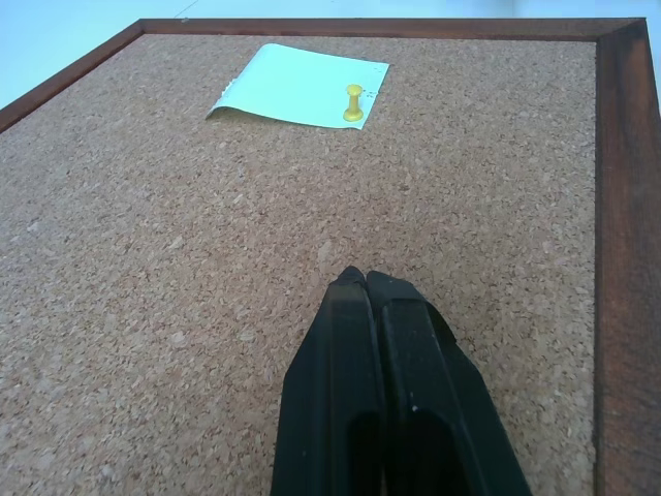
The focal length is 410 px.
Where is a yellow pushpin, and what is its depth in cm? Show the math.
Position in the image: (353, 104)
Edges: (353, 84), (353, 121)
Size in the image = 121 − 84 = 37 px
Actual size ≈ 1.4 cm
Depth = focal length × actual size ÷ size in the image = 410 × 1.4 ÷ 37 = 15.5 cm
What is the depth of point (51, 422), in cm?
9.7
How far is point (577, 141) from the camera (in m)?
0.14
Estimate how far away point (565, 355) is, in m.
0.09
